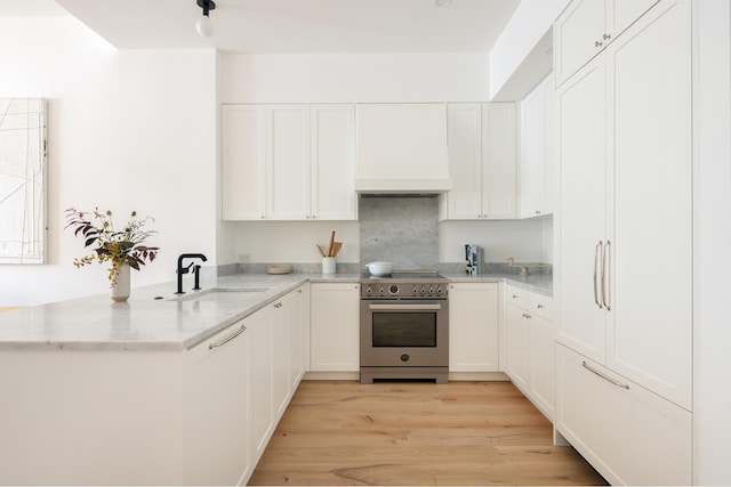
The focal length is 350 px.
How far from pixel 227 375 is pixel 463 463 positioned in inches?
56.1

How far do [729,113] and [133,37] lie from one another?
3.98 metres

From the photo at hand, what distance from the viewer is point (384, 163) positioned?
3197mm

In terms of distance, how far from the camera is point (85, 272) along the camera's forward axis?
130 inches

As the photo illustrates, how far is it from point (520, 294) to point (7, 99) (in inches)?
190

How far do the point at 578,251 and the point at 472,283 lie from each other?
135 cm

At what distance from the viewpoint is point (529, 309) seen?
8.38ft

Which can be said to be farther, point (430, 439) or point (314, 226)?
point (314, 226)

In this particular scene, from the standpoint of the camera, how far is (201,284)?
275 centimetres

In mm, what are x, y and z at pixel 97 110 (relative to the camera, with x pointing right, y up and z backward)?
(-2515, 1255, -3246)

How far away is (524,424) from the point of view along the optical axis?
2.37 meters

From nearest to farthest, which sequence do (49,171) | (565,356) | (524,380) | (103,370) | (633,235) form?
(103,370), (633,235), (565,356), (524,380), (49,171)

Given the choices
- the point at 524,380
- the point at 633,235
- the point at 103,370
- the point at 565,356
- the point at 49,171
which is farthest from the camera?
the point at 49,171

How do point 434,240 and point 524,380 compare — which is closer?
point 524,380

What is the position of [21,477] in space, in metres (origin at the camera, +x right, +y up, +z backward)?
(-1.05, -0.72, -1.06)

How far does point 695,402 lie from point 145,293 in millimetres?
2625

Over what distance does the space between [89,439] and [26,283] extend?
3213 mm

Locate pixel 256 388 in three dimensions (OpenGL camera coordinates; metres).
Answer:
(-0.55, -0.74, -1.75)

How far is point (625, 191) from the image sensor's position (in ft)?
4.78

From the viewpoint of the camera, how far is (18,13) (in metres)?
3.15

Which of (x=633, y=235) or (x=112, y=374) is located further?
(x=633, y=235)

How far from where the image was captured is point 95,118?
3242 mm

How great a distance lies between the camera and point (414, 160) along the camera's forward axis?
321 cm
